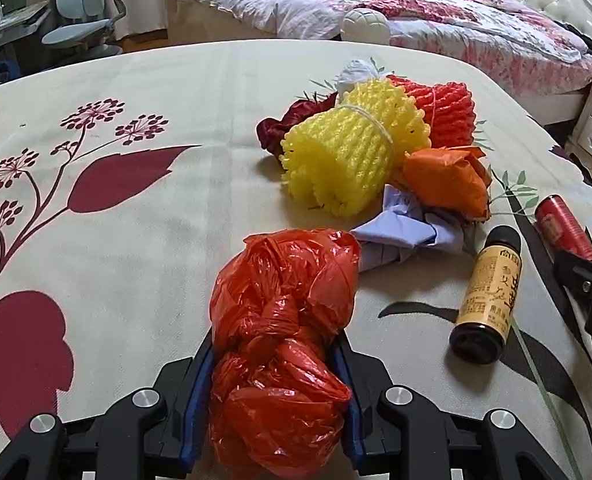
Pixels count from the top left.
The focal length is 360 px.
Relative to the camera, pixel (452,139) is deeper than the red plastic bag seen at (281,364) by 106mm.
